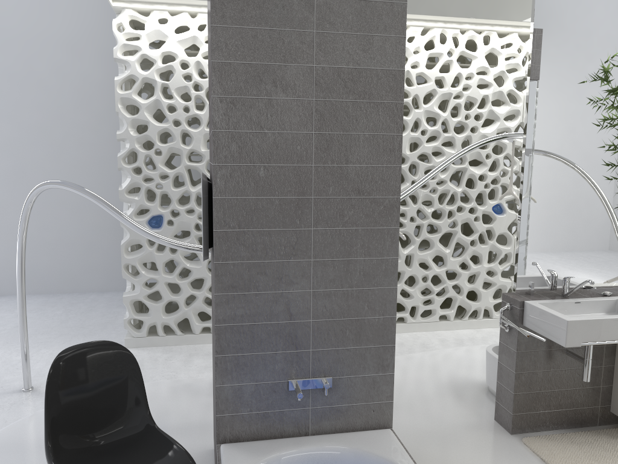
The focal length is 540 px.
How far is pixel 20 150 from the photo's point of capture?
677 centimetres

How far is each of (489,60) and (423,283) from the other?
263 cm

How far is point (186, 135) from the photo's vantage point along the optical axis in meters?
6.08

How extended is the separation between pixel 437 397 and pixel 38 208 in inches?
220

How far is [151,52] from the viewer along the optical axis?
15.8 ft

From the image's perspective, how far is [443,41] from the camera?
594cm

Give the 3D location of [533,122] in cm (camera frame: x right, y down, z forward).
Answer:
(133, -65, 317)

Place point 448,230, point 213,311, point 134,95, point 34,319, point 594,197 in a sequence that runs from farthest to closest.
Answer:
1. point 34,319
2. point 448,230
3. point 134,95
4. point 594,197
5. point 213,311

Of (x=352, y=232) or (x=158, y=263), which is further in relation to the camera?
(x=158, y=263)

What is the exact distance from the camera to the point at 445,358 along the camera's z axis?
4.55 m

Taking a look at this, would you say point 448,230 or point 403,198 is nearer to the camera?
point 403,198

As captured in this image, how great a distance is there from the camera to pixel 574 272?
337cm

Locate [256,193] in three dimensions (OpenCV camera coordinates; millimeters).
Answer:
(-216, -159, 2193)

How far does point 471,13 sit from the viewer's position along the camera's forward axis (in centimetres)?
492

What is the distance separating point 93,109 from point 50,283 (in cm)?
236

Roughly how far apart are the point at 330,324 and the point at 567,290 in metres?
1.77

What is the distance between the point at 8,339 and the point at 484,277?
194 inches

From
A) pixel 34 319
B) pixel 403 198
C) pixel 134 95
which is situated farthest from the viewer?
pixel 34 319

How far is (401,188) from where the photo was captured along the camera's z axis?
17.9 ft

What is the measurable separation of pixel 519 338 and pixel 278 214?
6.08 feet

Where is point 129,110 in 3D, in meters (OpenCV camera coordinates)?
(-1.66, -1.12, 4.96)

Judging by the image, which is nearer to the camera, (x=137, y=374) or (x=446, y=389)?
(x=137, y=374)

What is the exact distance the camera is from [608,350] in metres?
3.35
